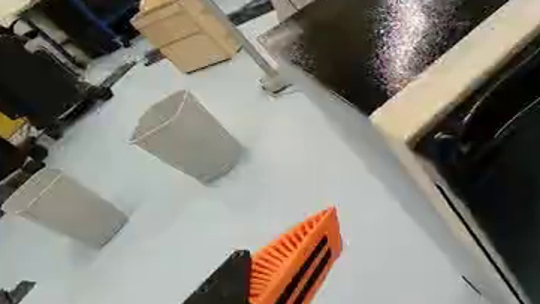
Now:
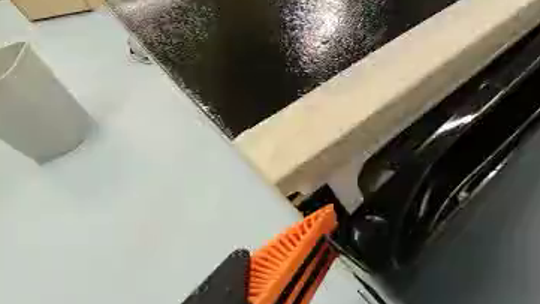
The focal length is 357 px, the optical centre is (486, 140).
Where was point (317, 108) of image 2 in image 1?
[427, 84]
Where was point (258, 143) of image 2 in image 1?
[387, 115]
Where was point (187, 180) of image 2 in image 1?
[315, 188]
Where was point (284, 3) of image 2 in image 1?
[388, 13]
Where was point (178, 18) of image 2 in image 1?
[312, 39]
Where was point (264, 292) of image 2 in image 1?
on the gripper
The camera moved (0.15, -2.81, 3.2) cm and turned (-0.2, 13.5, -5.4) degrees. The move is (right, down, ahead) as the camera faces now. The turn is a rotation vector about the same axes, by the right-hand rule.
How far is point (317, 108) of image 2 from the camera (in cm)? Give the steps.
Same point in image 1: (427, 84)
Lens distortion: small
With the camera's turn undone = (427, 84) rotated by (0.2, -13.5, 5.4) degrees = (342, 69)
Parallax in y = 69 - 108 = -39 px
Pixels from centre = 69 - 140 = -71 px
Depth = (focal length * move down - pixels from centre * move ahead) / parallax = (357 * (-2.81) - (-71) * 3.2) / (-39) = (-1003.17 - (-227.2)) / (-39) = -775.97 / (-39) = 19.9 cm
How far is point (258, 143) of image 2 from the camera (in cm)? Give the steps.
Same point in image 1: (387, 115)
Lens distortion: small
With the camera's turn undone = (387, 115) rotated by (0.2, -13.5, 5.4) degrees = (292, 97)
Parallax in y = 97 - 143 = -46 px
Pixels from centre = 97 - 140 = -43 px
Depth = (focal length * move down - pixels from centre * move ahead) / parallax = (357 * (-2.81) - (-43) * 3.2) / (-46) = (-1003.17 - (-137.6)) / (-46) = -865.57 / (-46) = 18.8 cm
